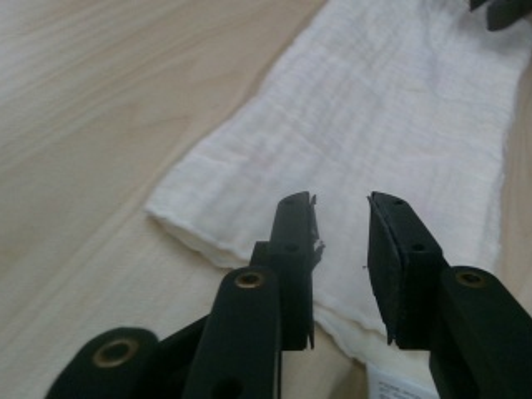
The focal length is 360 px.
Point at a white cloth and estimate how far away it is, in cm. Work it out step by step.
Position in the image: (378, 113)
Opposite edges: (259, 90), (499, 222)
Apparent span = sqrt((499 - 259)^2 + (222 - 90)^2) = 274 px
True span ≈ 13.7 cm
Distance = focal length * true span / apparent span = 360 * 13.7 / 274 = 18.0 cm
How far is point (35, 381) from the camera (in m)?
0.102
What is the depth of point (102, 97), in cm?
15.4
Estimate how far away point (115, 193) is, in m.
0.135
